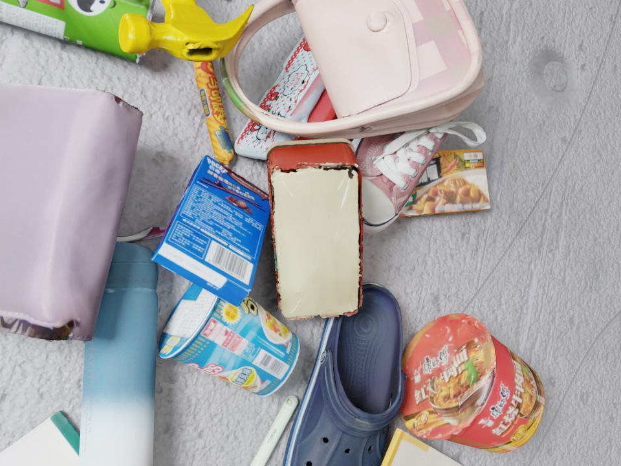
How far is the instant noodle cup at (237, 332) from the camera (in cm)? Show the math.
Edges: (170, 313), (296, 362)
Actual size ≈ 12.9 cm
Size in the image = sqrt((296 - 170)^2 + (362 - 313)^2) = 135 px
Focal length ≈ 590 px
Distance = focal length * actual size / size in the image = 590 * 12.9 / 135 = 56.4 cm
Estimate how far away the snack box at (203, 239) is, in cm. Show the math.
Edges: (244, 179), (193, 283)
Actual size ≈ 11.0 cm
Size in the image = sqrt((244 - 193)^2 + (283 - 179)^2) = 116 px
Distance = focal length * actual size / size in the image = 590 * 11.0 / 116 = 55.9 cm
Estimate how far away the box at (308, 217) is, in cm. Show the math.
Edges: (312, 139), (323, 318)
Actual size ≈ 17.0 cm
Size in the image = sqrt((323 - 312)^2 + (318 - 139)^2) = 179 px
Distance = focal length * actual size / size in the image = 590 * 17.0 / 179 = 56.0 cm
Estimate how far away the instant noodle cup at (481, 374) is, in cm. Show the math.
Edges: (403, 400), (545, 399)
Actual size ≈ 15.6 cm
Size in the image = sqrt((545 - 403)^2 + (400 - 399)^2) = 142 px
Distance = focal length * actual size / size in the image = 590 * 15.6 / 142 = 64.8 cm
